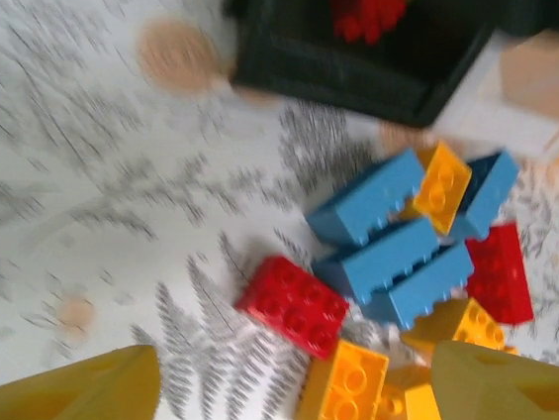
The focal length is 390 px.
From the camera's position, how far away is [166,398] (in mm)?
170

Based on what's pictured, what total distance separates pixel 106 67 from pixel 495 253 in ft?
0.79

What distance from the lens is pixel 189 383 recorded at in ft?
0.57

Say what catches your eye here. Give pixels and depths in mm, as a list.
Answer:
- white bin [509, 111]: 240 mm
- red brick [293, 304]: 181 mm
- black bin [365, 75]: 193 mm
- orange-yellow brick [344, 395]: 185 mm

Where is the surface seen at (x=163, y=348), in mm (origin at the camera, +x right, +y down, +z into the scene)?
(-52, 62, 173)

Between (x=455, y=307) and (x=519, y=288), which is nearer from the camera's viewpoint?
(x=455, y=307)

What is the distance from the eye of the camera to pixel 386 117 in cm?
21.0

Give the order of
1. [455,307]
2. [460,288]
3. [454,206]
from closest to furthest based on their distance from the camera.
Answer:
[455,307] < [454,206] < [460,288]

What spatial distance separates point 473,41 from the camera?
19.1 centimetres

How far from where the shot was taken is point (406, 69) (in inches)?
8.24

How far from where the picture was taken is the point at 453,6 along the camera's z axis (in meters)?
0.11

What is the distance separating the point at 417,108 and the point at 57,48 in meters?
0.18

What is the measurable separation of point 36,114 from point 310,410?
18.3 centimetres

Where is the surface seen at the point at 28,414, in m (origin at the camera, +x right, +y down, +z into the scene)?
(-0.046, 0.037, 0.070)

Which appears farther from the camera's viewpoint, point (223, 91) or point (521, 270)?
point (521, 270)

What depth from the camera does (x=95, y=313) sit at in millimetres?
164

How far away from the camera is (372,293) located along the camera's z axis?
0.20 meters

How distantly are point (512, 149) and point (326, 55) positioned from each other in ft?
0.51
